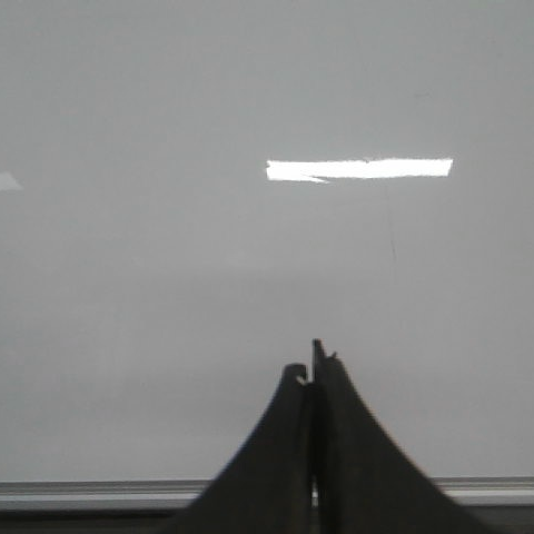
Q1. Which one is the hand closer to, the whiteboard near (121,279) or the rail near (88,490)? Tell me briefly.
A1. Looks like the whiteboard.

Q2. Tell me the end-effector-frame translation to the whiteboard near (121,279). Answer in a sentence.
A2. It's 4.9 inches to the left, 2.7 inches down and 8.9 inches forward in the gripper's frame.

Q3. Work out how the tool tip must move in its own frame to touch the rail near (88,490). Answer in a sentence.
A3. In the gripper's own frame, the offset from the fingertips to the rail near (88,490) is 5.9 inches to the left, 8.1 inches down and 7.6 inches forward.

